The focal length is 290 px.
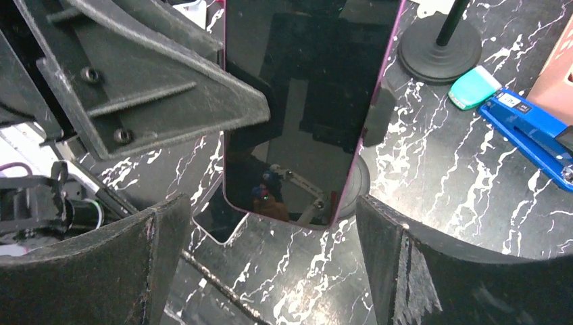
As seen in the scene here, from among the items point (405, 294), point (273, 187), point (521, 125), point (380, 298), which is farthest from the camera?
point (521, 125)

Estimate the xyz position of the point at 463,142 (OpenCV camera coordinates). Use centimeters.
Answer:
(23.8, -3.1, 39.2)

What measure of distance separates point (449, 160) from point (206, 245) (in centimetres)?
35.8

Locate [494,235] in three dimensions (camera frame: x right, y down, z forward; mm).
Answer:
(257, 86, 358)

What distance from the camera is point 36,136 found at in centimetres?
53.9

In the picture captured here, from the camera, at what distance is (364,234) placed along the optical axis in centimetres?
13.5

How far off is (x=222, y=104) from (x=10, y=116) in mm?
120

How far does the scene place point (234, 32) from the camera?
0.409 feet

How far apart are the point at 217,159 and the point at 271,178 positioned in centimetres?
31.6

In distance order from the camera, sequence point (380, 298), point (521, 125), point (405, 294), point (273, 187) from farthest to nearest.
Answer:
point (521, 125)
point (273, 187)
point (380, 298)
point (405, 294)

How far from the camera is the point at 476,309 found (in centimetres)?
5.8

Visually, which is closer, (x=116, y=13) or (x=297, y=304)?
(x=116, y=13)

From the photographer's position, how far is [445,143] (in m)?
0.396

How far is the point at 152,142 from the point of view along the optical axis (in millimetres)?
142

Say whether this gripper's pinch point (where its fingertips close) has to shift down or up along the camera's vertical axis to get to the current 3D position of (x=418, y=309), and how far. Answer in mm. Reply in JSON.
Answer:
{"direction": "down", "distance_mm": 22}

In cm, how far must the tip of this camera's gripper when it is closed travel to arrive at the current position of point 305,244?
26.6

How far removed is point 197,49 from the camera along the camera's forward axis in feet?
0.499

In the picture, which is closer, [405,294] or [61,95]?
[405,294]

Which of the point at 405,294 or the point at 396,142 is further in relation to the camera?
the point at 396,142

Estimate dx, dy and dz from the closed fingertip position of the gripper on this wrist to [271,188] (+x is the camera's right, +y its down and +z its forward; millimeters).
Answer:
(-1, -5, 8)

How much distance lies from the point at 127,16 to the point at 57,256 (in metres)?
0.101

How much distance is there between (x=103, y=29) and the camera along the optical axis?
122 millimetres

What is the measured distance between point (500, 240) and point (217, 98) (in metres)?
0.388

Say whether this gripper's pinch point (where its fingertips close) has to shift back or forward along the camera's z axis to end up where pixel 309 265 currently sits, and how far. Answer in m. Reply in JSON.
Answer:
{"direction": "forward", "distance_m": 0.241}

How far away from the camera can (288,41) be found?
0.399 feet

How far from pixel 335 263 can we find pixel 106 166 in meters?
0.404

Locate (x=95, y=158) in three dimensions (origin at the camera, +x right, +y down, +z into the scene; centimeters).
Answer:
(-9.1, -0.4, 13.7)
